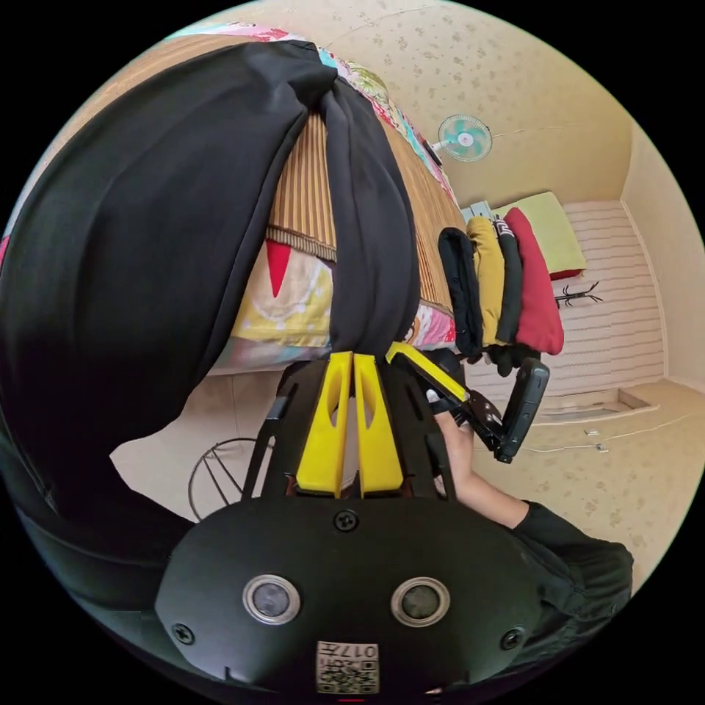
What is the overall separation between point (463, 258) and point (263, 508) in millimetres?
642

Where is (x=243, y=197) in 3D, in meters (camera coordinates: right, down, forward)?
(-0.084, -0.120, 0.112)

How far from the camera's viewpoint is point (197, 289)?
0.365 feet

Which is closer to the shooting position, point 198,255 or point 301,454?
point 301,454

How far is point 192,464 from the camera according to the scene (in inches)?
22.06

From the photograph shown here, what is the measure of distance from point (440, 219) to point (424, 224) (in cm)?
27.6

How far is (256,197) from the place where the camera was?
0.118m

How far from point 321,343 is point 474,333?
0.484 m

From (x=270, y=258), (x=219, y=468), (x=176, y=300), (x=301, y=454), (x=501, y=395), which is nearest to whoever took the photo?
(x=301, y=454)

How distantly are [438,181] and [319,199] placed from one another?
1.172m

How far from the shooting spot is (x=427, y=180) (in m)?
0.646

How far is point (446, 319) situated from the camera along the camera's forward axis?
480mm

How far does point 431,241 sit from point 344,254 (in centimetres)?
41.2

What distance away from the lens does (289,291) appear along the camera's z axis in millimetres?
172

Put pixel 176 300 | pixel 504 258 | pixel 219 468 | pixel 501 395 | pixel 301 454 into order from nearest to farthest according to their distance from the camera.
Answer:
pixel 301 454 < pixel 176 300 < pixel 504 258 < pixel 219 468 < pixel 501 395

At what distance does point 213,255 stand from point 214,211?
33 mm

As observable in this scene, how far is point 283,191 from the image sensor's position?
0.153 meters

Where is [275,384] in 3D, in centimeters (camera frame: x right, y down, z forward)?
(-35.6, 10.8, 86.4)

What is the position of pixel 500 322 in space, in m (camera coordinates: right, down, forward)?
(0.387, -0.101, 0.474)

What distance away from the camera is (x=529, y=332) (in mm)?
449

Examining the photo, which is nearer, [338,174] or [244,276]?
[244,276]

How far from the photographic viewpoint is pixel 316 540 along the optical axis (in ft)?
0.133

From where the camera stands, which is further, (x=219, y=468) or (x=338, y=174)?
(x=219, y=468)
